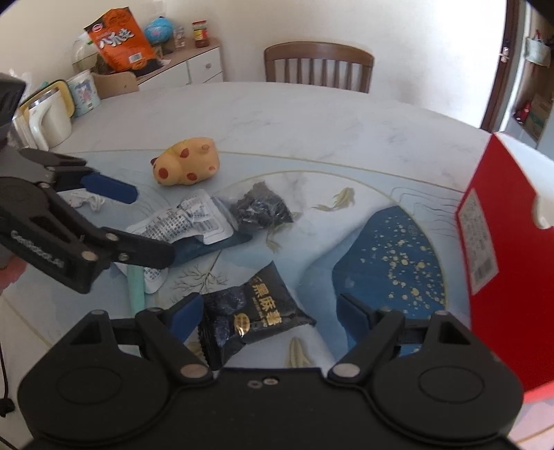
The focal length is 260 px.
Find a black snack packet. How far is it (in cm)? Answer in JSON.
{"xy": [260, 208], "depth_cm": 20.8}
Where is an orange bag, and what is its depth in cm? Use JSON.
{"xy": [122, 43], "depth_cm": 49.8}
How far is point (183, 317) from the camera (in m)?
0.101
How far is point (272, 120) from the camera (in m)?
0.371
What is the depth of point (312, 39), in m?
0.849
